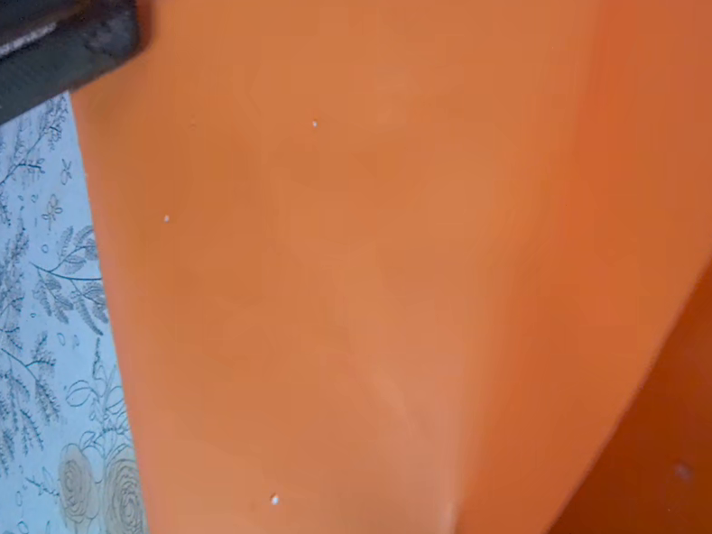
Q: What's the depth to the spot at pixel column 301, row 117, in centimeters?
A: 10.9 centimeters
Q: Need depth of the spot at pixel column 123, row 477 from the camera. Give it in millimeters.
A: 217 millimeters
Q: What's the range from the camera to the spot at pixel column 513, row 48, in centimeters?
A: 8.2 centimeters
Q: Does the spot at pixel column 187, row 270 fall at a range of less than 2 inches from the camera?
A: no
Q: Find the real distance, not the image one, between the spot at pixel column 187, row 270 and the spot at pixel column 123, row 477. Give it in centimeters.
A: 11.6 centimeters
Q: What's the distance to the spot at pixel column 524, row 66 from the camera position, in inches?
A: 3.2 inches
